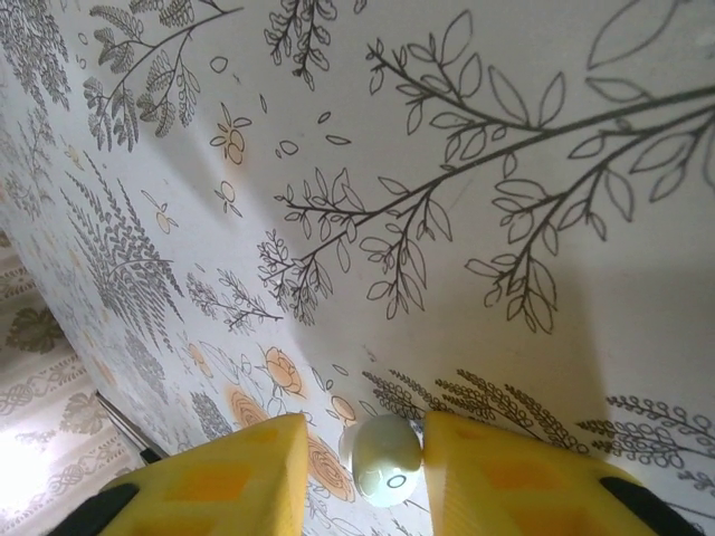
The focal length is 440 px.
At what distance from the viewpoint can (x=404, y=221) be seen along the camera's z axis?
0.073m

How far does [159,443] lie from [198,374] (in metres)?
0.258

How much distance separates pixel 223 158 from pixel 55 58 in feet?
0.326

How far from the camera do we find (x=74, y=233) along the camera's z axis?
0.254 meters

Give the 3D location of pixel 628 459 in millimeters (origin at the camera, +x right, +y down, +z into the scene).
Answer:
(39, 28, 63)

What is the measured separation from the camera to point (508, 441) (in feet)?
0.246

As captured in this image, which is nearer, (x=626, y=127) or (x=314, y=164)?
(x=626, y=127)

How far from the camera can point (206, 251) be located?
13.4 cm

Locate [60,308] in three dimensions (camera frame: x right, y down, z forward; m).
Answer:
(-0.318, 0.044, 0.458)

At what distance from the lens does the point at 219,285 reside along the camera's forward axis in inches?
5.46

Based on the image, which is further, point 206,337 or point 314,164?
point 206,337

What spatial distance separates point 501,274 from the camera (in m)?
0.064

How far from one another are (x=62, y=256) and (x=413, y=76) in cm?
34.1

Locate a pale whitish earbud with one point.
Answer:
(385, 458)

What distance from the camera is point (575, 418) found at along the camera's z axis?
0.219 feet

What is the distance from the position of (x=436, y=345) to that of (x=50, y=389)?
70.9cm

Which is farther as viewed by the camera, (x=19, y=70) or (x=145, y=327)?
(x=145, y=327)

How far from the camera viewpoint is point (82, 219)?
22.4cm
